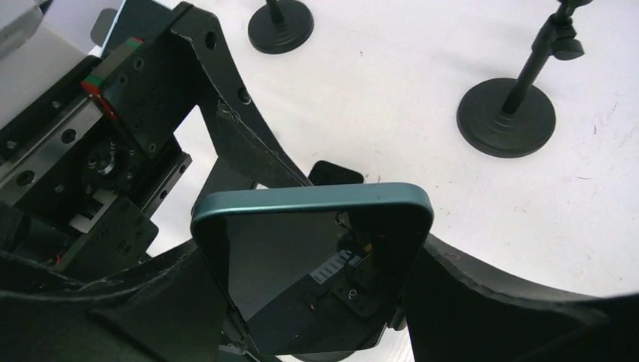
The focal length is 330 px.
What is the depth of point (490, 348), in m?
0.07
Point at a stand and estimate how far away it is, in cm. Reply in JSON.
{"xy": [280, 24], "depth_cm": 53.8}
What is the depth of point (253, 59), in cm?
53.7
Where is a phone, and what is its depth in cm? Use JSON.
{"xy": [311, 248], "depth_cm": 10.2}
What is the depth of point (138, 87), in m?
0.13
